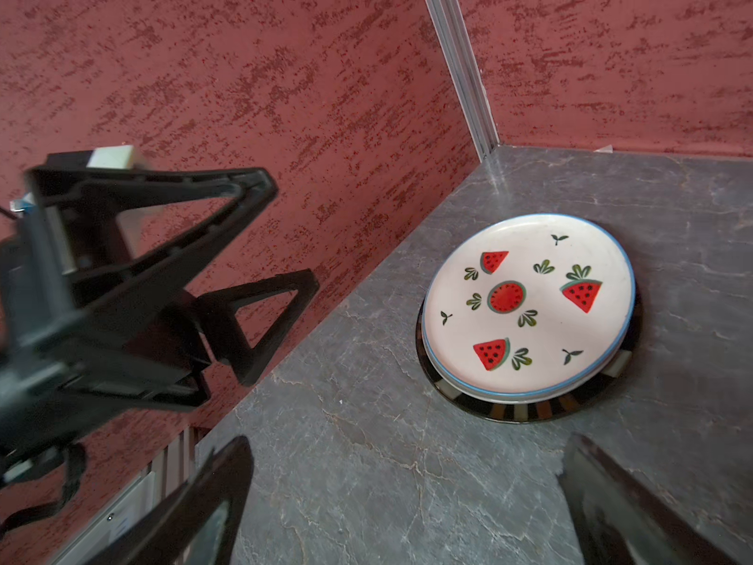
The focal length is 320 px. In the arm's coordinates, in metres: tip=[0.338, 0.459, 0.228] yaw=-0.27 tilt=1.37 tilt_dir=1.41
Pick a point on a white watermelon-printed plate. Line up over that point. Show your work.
White watermelon-printed plate: pixel (528, 304)
Where the gripper would land: below the image
Error right in the image ≈ 0.051 m
Error up in the image ≈ 0.191 m
Image right, in the arm's axes = (cos(yaw), sin(yaw)) = (cos(-0.27), sin(-0.27)) = (0.964, -0.267)
Image up, in the arm's axes = (-sin(yaw), cos(yaw)) = (0.267, 0.964)
Move = error right × image right + error up × image up = 0.051 × (0.964, -0.267) + 0.191 × (0.267, 0.964) = (0.100, 0.171) m
Target = tip + move = (0.338, 0.459) + (0.100, 0.171) = (0.438, 0.630) m
Length of the move = √(0.100² + 0.171²) = 0.198 m
Lined up already (within 0.02 m)? 0.198 ≥ 0.02, so no
